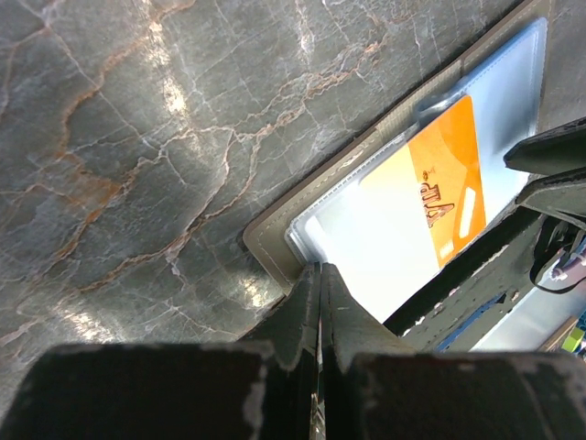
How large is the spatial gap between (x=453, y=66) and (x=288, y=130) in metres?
0.074

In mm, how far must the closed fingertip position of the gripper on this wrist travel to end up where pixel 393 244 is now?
36

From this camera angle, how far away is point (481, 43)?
14.7cm

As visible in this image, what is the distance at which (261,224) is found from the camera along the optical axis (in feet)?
0.417

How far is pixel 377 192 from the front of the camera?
0.144 metres

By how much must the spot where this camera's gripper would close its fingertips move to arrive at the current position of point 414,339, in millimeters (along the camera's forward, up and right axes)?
(105, -60, 69)

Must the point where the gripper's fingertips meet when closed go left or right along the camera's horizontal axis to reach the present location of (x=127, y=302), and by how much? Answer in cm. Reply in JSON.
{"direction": "left", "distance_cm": 5.6}

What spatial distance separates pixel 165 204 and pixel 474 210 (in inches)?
5.84

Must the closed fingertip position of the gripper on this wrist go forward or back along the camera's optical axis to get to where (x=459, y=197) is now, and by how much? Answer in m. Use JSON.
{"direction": "forward", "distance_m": 0.026}

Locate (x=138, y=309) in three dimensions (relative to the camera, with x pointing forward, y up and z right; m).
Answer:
(0.118, -0.026, -0.044)

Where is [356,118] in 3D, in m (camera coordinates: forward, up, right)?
(0.130, 0.034, 0.021)

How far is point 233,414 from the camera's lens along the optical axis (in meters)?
0.030

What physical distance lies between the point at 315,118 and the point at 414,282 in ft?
0.347

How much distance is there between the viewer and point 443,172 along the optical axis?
0.160m

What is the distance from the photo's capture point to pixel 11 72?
7.6 cm

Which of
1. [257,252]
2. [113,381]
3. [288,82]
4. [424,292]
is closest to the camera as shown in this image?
[113,381]

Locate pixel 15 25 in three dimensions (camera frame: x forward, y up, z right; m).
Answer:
(0.073, 0.034, -0.048)

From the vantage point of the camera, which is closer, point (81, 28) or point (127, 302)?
point (81, 28)

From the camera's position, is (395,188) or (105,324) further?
(395,188)

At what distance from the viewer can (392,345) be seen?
7.6 cm

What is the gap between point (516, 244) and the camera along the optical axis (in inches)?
11.19

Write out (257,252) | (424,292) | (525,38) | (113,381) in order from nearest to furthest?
(113,381), (257,252), (525,38), (424,292)

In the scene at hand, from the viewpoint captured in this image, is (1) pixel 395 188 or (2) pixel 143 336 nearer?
(2) pixel 143 336

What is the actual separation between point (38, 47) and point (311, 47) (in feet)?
0.204

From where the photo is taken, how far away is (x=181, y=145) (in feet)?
0.332

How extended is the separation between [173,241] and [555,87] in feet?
0.693
